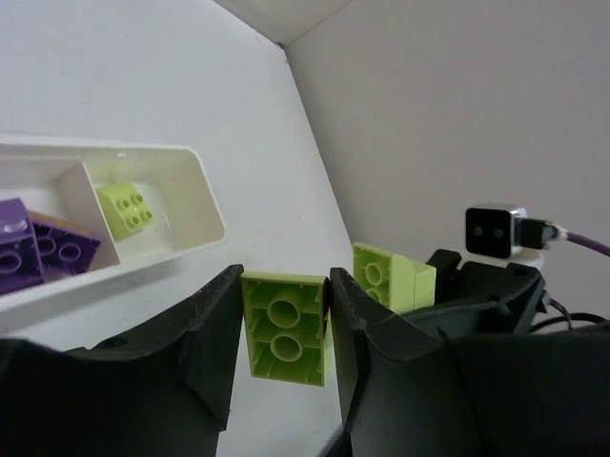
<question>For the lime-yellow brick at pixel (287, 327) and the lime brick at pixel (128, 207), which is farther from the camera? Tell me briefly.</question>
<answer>The farther one is the lime brick.</answer>
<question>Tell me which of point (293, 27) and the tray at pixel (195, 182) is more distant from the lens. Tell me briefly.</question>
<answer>point (293, 27)</answer>
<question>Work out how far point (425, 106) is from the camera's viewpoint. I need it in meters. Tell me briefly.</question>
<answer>It's roughly 0.726 m from the lens.</answer>
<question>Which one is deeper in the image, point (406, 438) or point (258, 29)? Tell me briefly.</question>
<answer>Point (258, 29) lies farther out.</answer>
